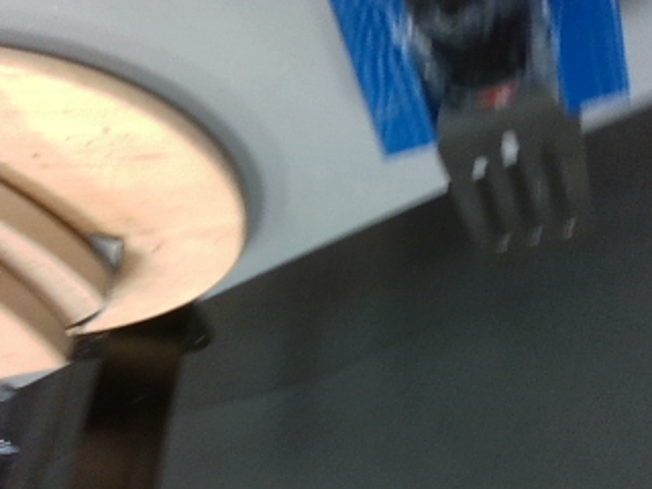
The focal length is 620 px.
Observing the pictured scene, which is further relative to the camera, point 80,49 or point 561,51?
point 80,49

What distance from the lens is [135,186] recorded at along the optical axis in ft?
0.62

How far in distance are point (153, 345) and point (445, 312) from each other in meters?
0.18

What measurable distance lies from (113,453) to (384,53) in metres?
0.17

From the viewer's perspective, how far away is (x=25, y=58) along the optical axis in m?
0.16

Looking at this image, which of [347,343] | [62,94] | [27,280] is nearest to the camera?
[62,94]

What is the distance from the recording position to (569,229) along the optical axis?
0.22m

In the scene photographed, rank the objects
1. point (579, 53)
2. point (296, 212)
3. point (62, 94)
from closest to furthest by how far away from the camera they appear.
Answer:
point (579, 53), point (62, 94), point (296, 212)

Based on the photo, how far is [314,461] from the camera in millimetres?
366

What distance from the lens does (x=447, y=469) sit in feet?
1.02

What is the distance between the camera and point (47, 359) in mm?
205

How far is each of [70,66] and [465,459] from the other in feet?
0.81

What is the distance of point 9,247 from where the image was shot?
18.3 centimetres

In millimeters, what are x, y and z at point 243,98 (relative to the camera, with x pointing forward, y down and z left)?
(182, -42, 27)

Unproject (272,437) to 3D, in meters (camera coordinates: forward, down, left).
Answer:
(0.398, 0.124, 0.041)

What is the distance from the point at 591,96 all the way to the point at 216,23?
9.6 cm

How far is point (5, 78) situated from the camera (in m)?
0.16

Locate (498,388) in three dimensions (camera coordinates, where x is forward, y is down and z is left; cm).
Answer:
(32.1, 7.5, -8.3)

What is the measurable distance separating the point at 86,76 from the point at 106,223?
0.171 ft

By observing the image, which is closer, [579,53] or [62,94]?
[579,53]

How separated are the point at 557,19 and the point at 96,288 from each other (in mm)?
154

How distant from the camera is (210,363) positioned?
411 millimetres

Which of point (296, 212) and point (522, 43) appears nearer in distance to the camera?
point (522, 43)
